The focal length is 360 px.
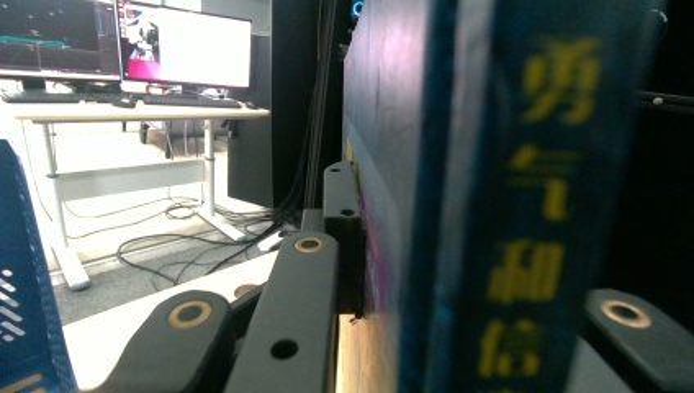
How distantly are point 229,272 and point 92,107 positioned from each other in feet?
3.91

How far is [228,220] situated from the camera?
2207mm

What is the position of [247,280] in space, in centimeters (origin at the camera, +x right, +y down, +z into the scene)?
(-17.6, 15.0, 63.2)

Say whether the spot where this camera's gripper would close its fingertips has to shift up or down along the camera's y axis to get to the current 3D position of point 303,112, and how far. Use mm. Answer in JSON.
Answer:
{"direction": "up", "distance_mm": 420}

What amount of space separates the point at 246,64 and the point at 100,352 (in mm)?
1734

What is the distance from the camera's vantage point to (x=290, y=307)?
6.2 centimetres

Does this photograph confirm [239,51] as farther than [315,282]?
Yes

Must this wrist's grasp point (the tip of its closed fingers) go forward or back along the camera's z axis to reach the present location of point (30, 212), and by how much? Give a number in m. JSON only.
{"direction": "forward", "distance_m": 0.220}

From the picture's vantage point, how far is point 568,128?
40mm

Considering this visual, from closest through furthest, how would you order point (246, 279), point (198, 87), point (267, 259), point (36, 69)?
point (246, 279), point (267, 259), point (36, 69), point (198, 87)

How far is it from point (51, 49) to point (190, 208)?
113.2 centimetres

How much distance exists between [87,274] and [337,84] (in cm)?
139.9

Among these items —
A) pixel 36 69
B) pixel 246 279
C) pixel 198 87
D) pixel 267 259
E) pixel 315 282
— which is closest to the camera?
pixel 315 282

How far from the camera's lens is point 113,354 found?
1.467 feet

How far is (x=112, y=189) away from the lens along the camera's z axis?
1766mm

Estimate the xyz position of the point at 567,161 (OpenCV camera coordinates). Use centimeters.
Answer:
(2.6, -0.4, 4.1)

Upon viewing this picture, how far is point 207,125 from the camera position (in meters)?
1.98

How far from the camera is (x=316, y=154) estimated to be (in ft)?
5.55

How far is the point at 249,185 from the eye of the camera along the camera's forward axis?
216.4cm

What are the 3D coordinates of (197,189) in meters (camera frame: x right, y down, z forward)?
(-1.030, -0.051, 2.438)

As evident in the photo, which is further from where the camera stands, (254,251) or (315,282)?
(254,251)

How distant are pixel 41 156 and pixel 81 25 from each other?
581 mm

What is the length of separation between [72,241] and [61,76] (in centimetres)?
82.4

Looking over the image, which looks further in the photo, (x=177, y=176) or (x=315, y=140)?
(x=177, y=176)

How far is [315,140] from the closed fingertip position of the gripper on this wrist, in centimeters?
161.1

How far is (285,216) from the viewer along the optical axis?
2.11 m

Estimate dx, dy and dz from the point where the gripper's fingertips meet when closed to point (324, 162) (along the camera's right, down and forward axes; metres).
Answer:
(-0.111, -0.157, 1.605)
